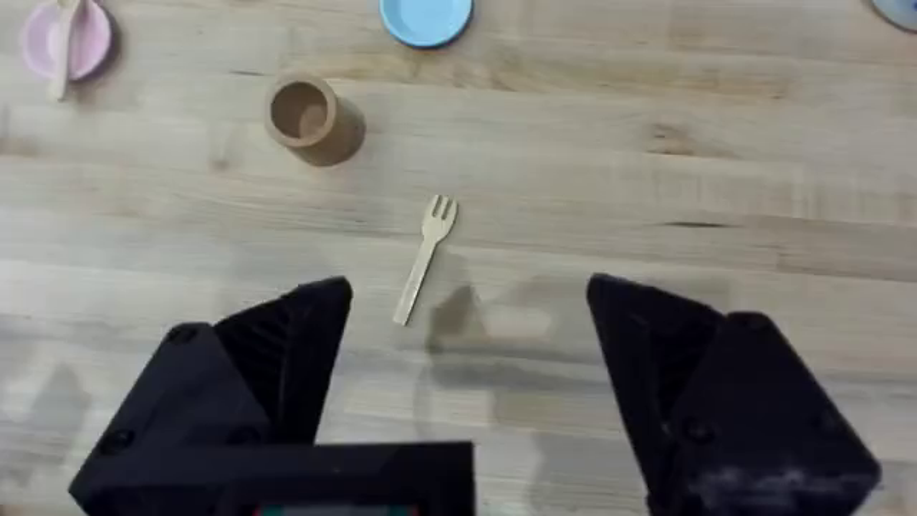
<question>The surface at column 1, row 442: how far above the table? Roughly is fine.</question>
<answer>0cm</answer>
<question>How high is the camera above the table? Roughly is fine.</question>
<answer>43cm</answer>
